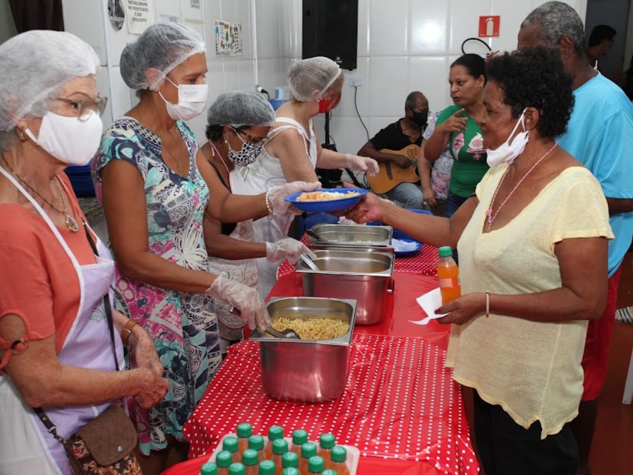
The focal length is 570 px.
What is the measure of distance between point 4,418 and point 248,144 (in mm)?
1585

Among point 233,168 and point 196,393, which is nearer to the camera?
point 196,393

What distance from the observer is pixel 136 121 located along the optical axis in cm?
171

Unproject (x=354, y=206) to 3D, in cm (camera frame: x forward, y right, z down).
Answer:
(239, 16, -13)

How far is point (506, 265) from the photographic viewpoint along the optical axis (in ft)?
4.98

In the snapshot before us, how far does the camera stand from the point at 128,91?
2822mm

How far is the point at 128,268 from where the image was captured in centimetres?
165

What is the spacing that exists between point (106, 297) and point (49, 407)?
10.6 inches

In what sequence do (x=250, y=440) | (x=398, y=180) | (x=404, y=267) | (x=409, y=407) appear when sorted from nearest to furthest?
(x=250, y=440) < (x=409, y=407) < (x=404, y=267) < (x=398, y=180)

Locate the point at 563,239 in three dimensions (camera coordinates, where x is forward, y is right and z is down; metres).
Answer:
(1.41, 0.60, 0.00)

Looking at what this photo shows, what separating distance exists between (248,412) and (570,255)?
2.93 feet

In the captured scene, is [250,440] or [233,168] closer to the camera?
[250,440]

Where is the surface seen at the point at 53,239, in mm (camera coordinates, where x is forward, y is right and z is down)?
(1156, -534, 5)

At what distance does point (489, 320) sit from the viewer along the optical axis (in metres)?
1.59

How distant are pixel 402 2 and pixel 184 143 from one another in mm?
4453

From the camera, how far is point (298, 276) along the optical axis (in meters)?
2.46

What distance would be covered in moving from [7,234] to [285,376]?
29.0 inches

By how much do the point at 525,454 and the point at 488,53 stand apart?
4.65m

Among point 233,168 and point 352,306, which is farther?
point 233,168

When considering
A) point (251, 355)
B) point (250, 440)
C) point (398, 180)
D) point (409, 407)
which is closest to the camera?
point (250, 440)

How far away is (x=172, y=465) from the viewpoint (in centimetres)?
193

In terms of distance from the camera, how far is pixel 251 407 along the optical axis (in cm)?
148

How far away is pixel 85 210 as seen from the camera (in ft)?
7.83
